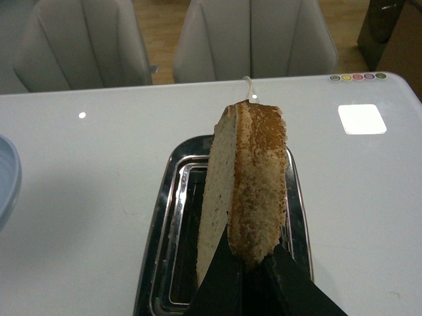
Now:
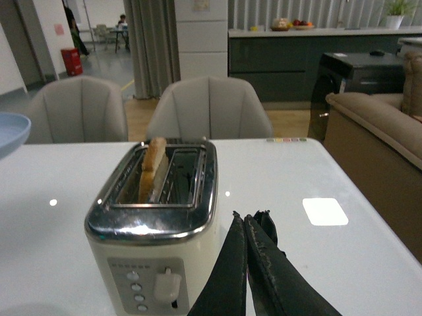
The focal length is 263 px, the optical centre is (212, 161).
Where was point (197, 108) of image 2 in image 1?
[234, 27]
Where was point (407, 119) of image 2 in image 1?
out of view
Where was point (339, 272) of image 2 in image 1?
out of view
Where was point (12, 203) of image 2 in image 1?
[35, 182]
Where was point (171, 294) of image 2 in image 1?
out of view
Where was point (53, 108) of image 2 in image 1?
[53, 35]
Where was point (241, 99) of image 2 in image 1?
[296, 11]
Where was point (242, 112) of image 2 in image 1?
[296, 30]
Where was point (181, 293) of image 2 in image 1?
out of view
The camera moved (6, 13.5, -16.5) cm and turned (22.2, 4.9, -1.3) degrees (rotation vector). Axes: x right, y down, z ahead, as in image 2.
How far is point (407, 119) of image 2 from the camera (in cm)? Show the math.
Same point in image 1: out of view, so can't triangulate
Estimated depth ≈ 120.1 cm
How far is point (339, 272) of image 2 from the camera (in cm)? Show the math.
Same point in image 1: out of view, so can't triangulate
Estimated depth ≈ 44.5 cm
